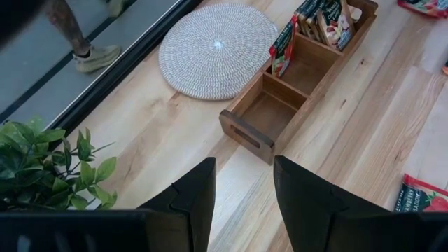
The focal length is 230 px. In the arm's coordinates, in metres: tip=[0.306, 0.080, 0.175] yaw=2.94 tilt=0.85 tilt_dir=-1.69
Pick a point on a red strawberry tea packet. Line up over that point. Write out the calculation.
Red strawberry tea packet: pixel (423, 198)
Where the gripper would land: (248, 217)
Offset right in the picture ≈ 0.193 m
Offset up in the picture ≈ 0.015 m
Picture right, in the arm's axes = (cos(yaw), sin(yaw)) = (cos(2.94), sin(2.94)) = (-0.980, 0.200)
Picture up, in the arm's axes = (-sin(yaw), cos(yaw)) = (-0.200, -0.980)
Move = offset right × picture right + offset up × picture up = 0.193 × (-0.980, 0.200) + 0.015 × (-0.200, -0.980) = (-0.192, 0.024) m
Target = tip + move = (0.306, 0.080) + (-0.192, 0.024) = (0.114, 0.104) m
Distance to move = √((-0.192)² + 0.024²) = 0.193 m
Already lined up (within 0.02 m)? 0.193 ≥ 0.02, so no
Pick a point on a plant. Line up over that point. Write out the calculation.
Plant: pixel (43, 185)
Where the gripper would land: (248, 217)
Offset right in the picture ≈ -0.190 m
Offset up in the picture ≈ 0.017 m
Picture right, in the arm's axes = (cos(yaw), sin(yaw)) = (cos(2.94), sin(2.94)) = (-0.980, 0.200)
Picture up, in the arm's axes = (-sin(yaw), cos(yaw)) = (-0.200, -0.980)
Move = offset right × picture right + offset up × picture up = -0.190 × (-0.980, 0.200) + 0.017 × (-0.200, -0.980) = (0.183, -0.055) m
Target = tip + move = (0.306, 0.080) + (0.183, -0.055) = (0.489, 0.025) m
Distance to move = √(0.183² + (-0.055)²) = 0.191 m
Already lined up (within 0.02 m)? 0.191 ≥ 0.02, so no
